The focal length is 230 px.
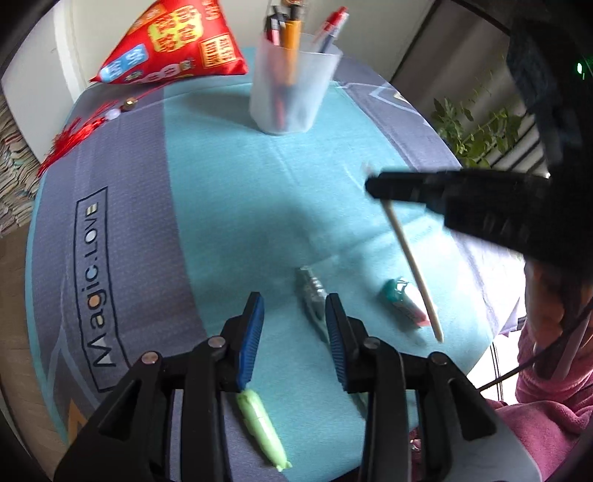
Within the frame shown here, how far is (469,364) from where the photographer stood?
0.155 metres

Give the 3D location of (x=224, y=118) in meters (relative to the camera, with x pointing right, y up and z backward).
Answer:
(-0.078, 0.130, -0.207)

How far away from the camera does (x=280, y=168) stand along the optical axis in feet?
0.635

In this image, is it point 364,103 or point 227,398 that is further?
point 364,103

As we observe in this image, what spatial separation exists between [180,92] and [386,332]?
33.9 cm

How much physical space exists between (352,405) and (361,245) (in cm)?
12.4

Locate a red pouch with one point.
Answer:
(174, 45)

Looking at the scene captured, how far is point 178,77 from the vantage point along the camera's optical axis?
215 millimetres

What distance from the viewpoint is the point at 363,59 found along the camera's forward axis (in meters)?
0.588

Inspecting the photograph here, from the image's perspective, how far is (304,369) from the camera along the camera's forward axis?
5.20 inches

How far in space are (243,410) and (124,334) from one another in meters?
0.091

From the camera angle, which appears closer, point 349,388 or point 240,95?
point 349,388

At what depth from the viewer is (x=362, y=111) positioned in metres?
0.269

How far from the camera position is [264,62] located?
145mm

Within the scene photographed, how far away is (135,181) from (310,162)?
0.534ft

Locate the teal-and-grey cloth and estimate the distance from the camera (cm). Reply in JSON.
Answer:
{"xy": [230, 208], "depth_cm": 16.7}

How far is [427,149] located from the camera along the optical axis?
0.273 meters

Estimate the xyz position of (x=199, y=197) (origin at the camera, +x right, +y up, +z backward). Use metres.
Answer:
(-0.078, 0.035, -0.165)

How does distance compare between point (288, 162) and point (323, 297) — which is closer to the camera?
point (323, 297)
